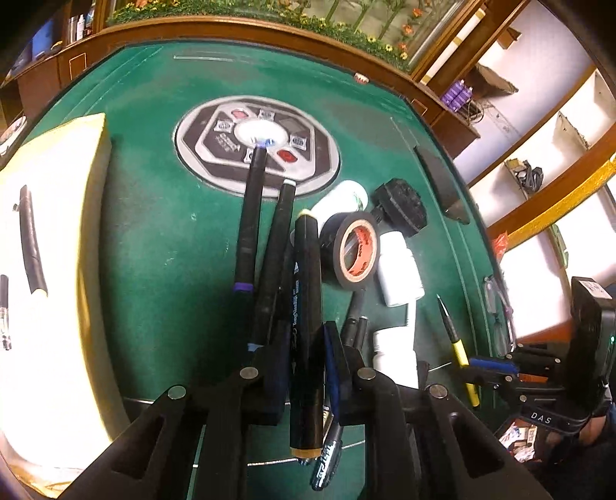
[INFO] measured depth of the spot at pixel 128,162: 163 millimetres
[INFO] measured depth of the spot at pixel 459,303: 244 millimetres
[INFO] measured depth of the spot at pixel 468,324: 239 millimetres
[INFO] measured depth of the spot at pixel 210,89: 246 millimetres
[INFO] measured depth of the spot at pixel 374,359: 165 millimetres
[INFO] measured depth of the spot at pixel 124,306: 125 millimetres
